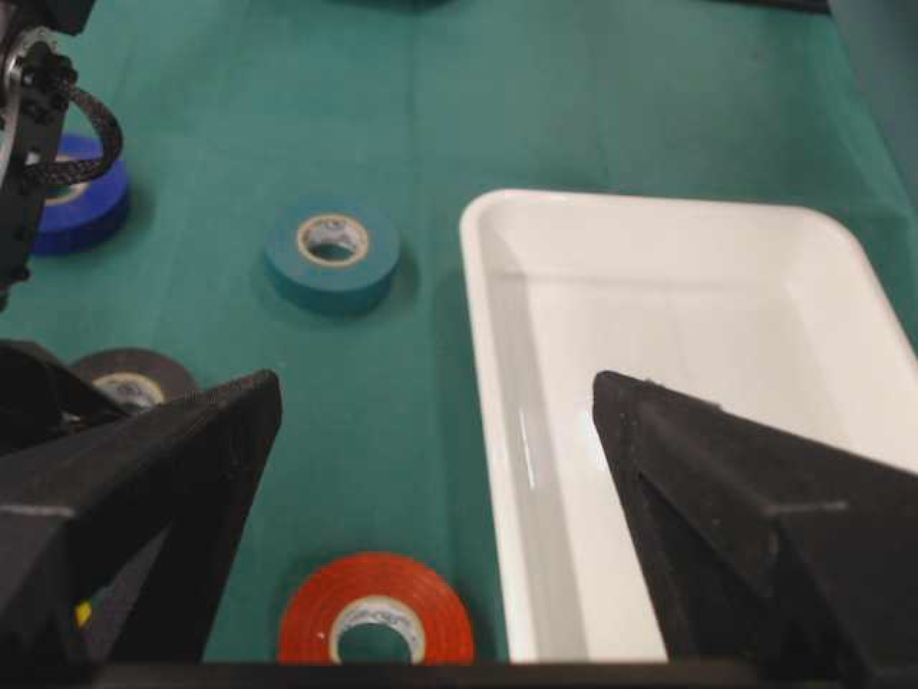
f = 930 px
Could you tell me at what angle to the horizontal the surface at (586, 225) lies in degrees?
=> 74
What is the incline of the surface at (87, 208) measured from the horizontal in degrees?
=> 0
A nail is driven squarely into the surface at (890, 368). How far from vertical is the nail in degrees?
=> 78
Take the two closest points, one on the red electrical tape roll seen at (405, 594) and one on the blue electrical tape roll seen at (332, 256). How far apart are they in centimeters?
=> 13.5
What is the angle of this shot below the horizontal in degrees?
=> 50
